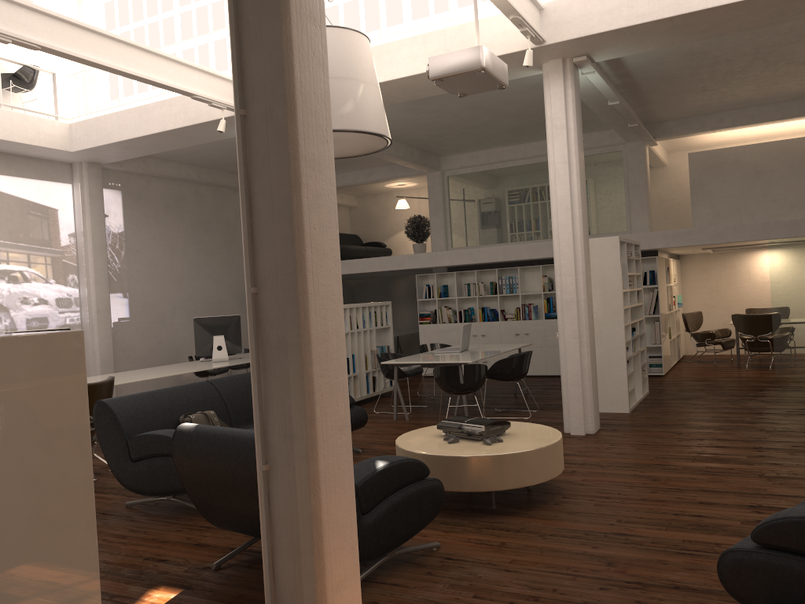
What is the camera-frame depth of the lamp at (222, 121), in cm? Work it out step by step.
Opposite edges: (222, 109), (221, 132)
Physical span across the line of sight ≈ 35.6 cm
Span in pixels = √((222 - 221)² + (132 - 109)²) = 23 px
Focal length ≈ 700 px
Distance from the camera = focal length × physical span / span in pixels = 700 × 35.6 / 23 = 1083.5 cm
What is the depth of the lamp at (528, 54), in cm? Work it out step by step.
Opposite edges: (529, 39), (529, 67)
Physical span across the line of sight ≈ 33.0 cm
Span in pixels = 67 - 39 = 28 px
Distance from the camera = focal length × physical span / span in pixels = 700 × 33.0 / 28 = 825.0 cm
